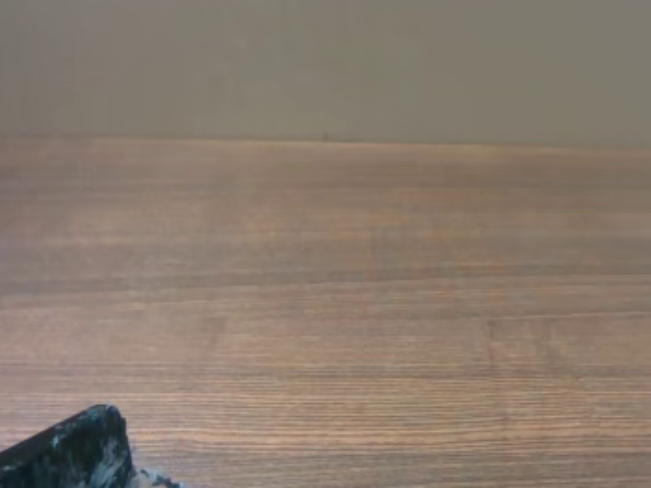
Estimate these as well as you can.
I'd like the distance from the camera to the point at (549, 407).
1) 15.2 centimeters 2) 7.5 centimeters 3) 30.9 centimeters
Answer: 3
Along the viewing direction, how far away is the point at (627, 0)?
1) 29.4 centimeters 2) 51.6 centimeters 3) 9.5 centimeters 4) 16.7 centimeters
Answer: 2
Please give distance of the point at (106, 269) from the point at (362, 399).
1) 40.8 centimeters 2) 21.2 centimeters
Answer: 2
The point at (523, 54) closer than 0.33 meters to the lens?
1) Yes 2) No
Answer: 2
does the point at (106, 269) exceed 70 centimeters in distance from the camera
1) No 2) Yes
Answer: 1
